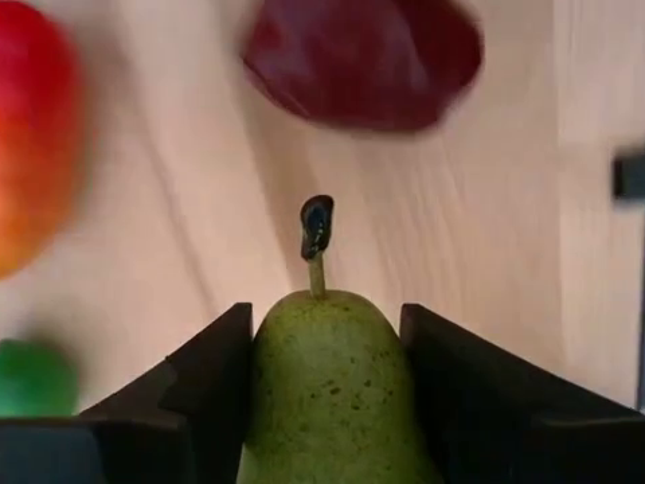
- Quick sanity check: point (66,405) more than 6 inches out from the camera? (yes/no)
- yes
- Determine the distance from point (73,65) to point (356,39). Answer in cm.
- 10.3 centimeters
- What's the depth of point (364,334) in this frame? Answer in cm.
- 8.6 centimeters
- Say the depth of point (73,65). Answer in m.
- 0.152 meters
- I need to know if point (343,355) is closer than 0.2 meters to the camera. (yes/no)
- yes
